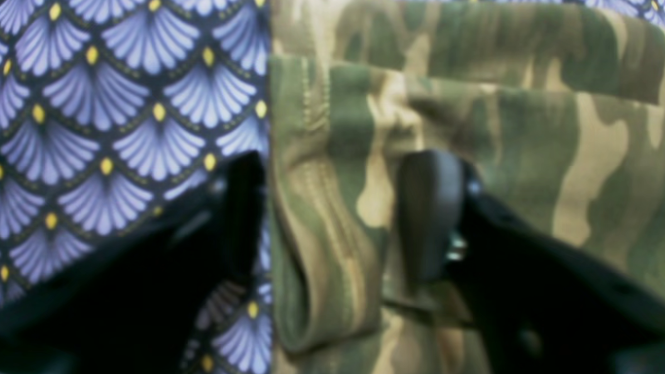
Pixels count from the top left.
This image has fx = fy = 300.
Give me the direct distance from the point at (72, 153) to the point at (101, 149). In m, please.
0.010 meters
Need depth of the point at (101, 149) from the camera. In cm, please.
10.8 centimeters
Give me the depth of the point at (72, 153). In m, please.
0.107 meters
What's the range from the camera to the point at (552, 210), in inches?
3.9 inches
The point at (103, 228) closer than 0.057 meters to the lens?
no
